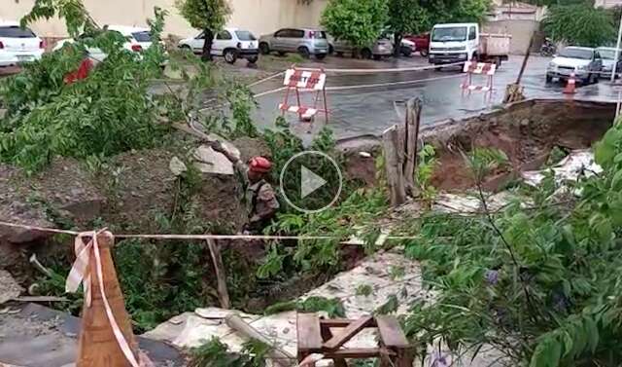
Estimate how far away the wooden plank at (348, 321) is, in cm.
320.1
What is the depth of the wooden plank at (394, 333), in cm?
293.6
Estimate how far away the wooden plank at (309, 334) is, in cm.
293.2
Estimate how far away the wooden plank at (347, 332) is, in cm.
293.8
